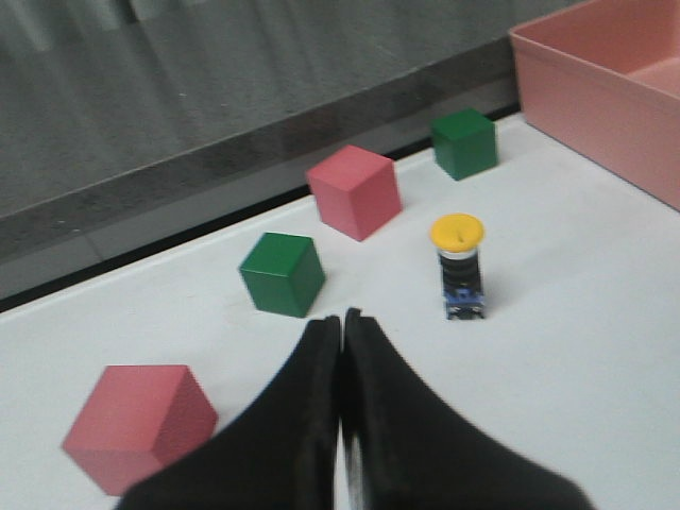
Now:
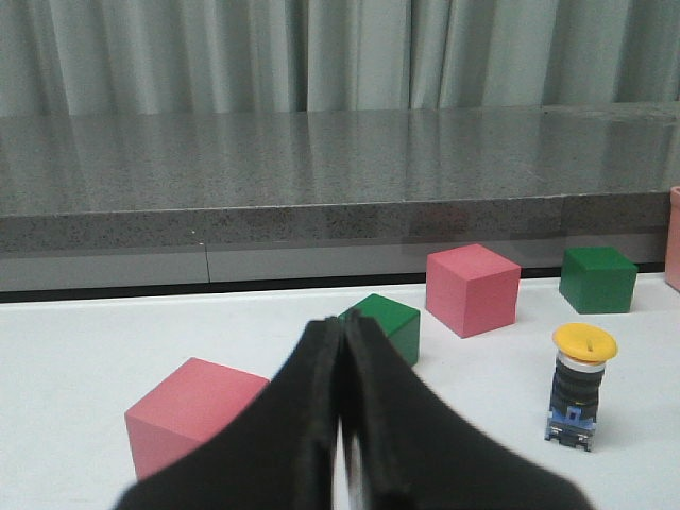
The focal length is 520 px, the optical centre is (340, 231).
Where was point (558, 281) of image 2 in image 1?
[432, 152]
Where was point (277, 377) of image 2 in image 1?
on the gripper
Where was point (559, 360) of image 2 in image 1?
[440, 254]
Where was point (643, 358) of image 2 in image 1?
[514, 209]
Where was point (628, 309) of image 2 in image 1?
[496, 163]
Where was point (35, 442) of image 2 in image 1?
out of view
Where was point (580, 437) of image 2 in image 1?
[474, 308]
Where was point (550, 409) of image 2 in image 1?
[444, 294]
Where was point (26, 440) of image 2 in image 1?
out of view
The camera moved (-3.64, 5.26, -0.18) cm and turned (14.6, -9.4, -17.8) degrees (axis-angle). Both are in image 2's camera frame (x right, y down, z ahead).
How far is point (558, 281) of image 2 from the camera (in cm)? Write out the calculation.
Match in image 1: (432, 152)
Lens distortion: small
With the camera's turn undone = (432, 152) rotated by (-14.6, 9.4, 17.8) degrees = (523, 330)
Disparity in y = 330 - 281 = 49 px
Pixels from centre = 330 - 231 = 99 px
Depth = (focal length * move down - pixels from centre * move ahead) / disparity = (520 * 5.26 - 99 * (-0.18)) / 49 = (2735.2 - (-17.82)) / 49 = 2753.02 / 49 = 56.2 cm
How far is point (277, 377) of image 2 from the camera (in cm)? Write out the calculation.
Match in image 1: it moves with the camera, so can't triangulate
Depth: about 9.1 cm
